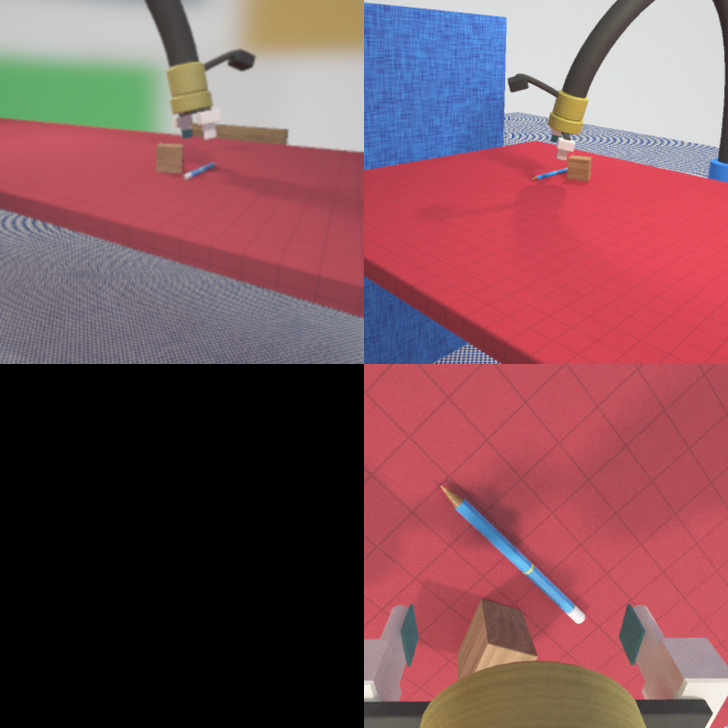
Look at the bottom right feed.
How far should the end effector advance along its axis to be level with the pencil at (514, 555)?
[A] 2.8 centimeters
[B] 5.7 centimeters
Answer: [B] 5.7 centimeters
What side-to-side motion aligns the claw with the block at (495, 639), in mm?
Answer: left by 13 millimeters
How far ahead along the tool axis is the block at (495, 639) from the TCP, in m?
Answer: 0.012 meters
